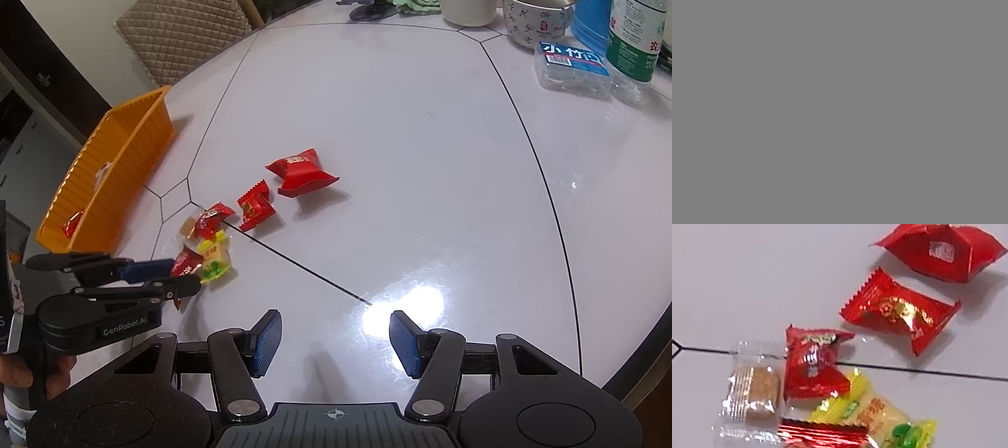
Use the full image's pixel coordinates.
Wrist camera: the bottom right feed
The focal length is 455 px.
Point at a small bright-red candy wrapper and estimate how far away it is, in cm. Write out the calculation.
Pixel: (810, 363)
Opposite edges: (817, 399), (820, 329)
Apparent span = sqrt((820 - 817)^2 + (399 - 329)^2) = 70 px
True span ≈ 3.0 cm
Depth = focal length * true span / apparent span = 455 * 3.0 / 70 = 19.5 cm
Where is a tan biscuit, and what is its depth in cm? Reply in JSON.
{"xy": [753, 390], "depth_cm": 18.1}
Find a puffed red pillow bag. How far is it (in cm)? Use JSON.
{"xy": [944, 247], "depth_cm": 21.4}
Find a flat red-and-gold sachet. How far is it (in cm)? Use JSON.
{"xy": [899, 311], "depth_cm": 19.9}
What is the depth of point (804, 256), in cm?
24.3
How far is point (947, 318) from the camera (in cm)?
19.8
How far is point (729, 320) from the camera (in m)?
0.219
